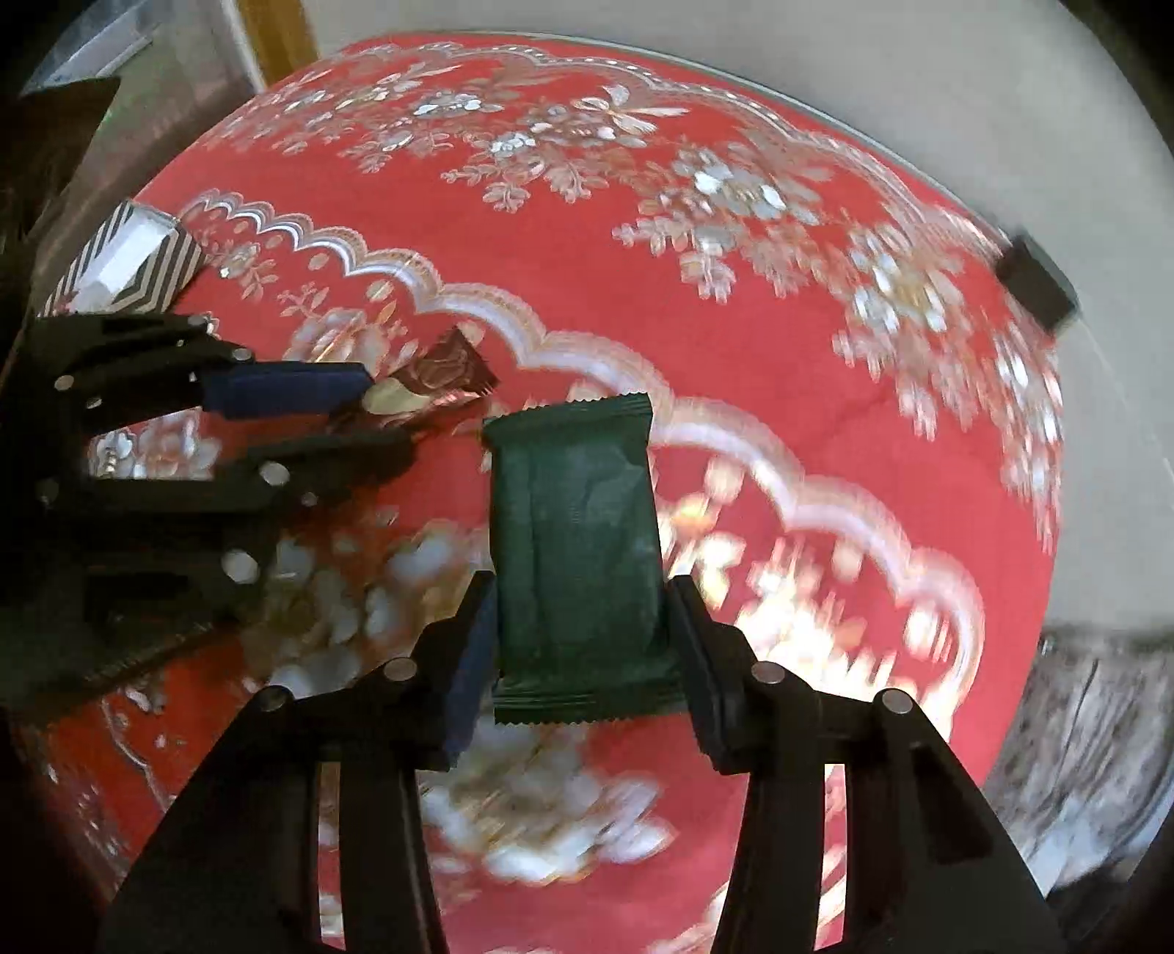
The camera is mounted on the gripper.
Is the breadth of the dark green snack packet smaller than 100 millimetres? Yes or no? yes
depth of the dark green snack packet 118 millimetres.
